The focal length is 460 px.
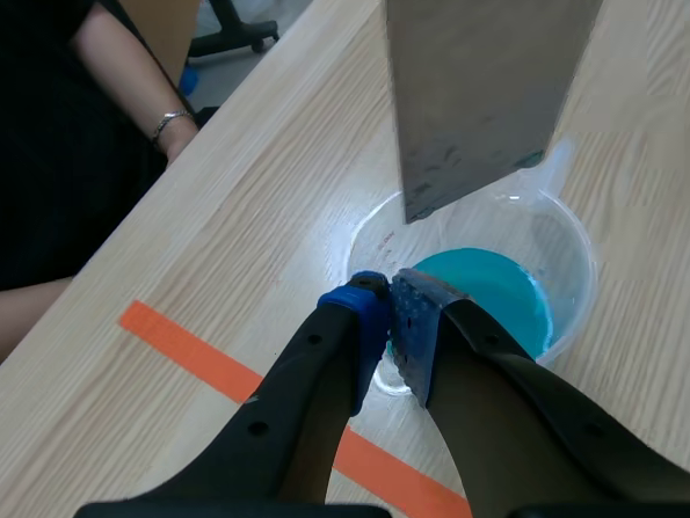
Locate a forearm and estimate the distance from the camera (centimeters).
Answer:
[131, 66], 58.4 centimeters

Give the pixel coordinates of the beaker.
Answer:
(559, 234)

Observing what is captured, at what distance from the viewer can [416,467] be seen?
0.219 m

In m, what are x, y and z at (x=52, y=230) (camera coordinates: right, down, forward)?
(-0.303, -0.030, 0.476)

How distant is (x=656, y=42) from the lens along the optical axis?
320 mm

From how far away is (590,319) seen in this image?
0.235 metres

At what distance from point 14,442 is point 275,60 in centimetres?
35.6

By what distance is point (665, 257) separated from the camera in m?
0.241

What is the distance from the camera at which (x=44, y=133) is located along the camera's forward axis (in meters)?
0.471

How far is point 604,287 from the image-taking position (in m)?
0.241

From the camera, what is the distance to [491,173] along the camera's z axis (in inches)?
4.82

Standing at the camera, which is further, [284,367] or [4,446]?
[4,446]

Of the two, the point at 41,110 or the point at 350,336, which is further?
the point at 41,110

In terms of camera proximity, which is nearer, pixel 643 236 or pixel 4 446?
pixel 643 236

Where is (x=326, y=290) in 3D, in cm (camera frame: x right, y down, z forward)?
(-1.1, 2.0, 28.4)

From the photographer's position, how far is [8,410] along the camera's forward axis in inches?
11.73

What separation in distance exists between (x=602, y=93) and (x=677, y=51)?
2.40 inches

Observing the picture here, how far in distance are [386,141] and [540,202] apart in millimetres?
172

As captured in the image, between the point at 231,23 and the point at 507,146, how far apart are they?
163.9 cm
